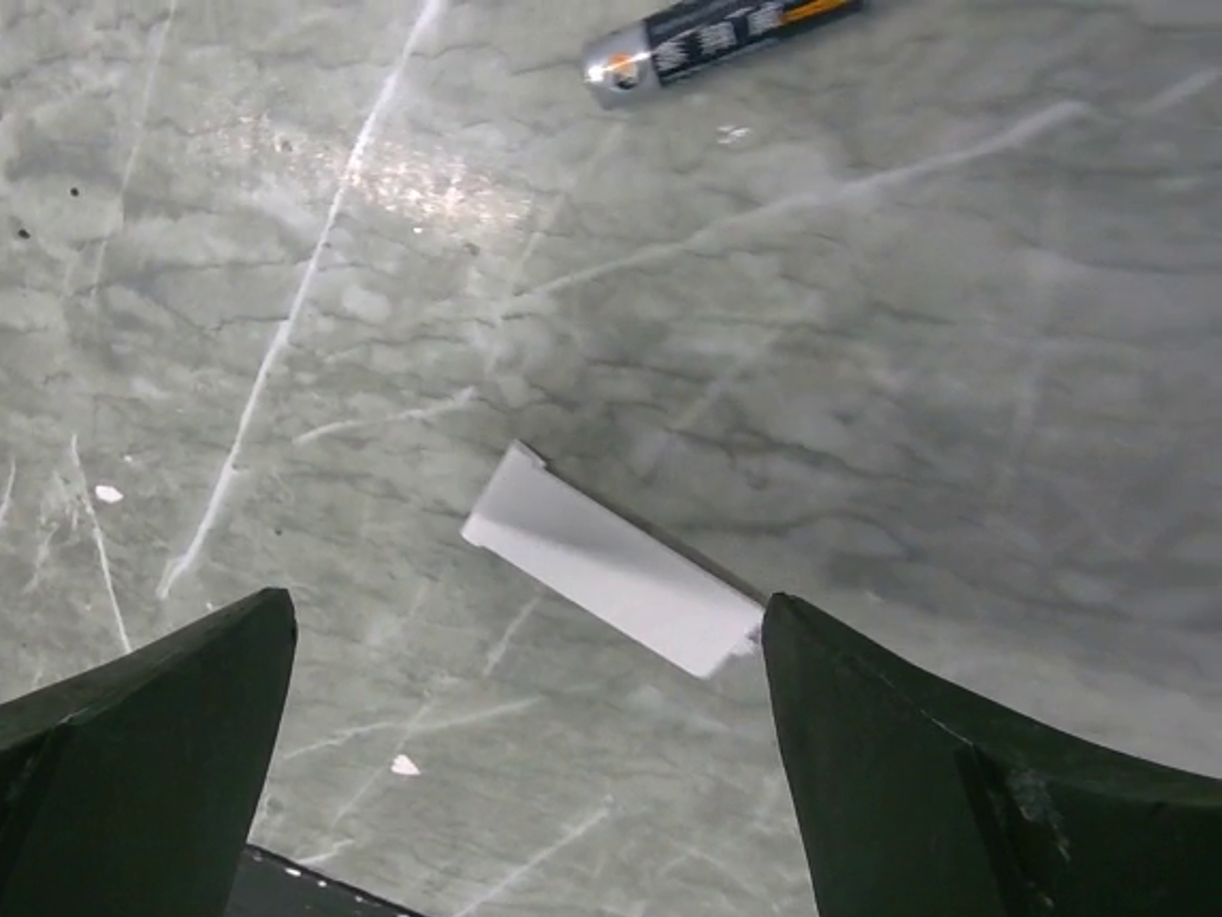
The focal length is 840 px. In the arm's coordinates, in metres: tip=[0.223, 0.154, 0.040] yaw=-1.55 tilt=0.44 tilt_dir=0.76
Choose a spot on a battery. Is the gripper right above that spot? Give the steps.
Battery: at (689, 37)
Spot straight below the gripper: (575, 521)
Offset right in the picture ≈ 0.019 m
Offset up in the picture ≈ 0.089 m
Picture right, in the arm's axes = (cos(yaw), sin(yaw)) = (cos(-1.55), sin(-1.55)) = (0.021, -1.000)
Picture up, in the arm's axes = (-sin(yaw), cos(yaw)) = (1.000, 0.021)
Move = offset right × picture right + offset up × picture up = 0.019 × (0.021, -1.000) + 0.089 × (1.000, 0.021) = (0.089, -0.017) m
Goal = tip + move = (0.223, 0.154) + (0.089, -0.017) = (0.312, 0.137) m
Distance to move = √(0.089² + (-0.017)²) = 0.091 m
Lined up (within 0.02 m)? 0.091 ≥ 0.02, so no
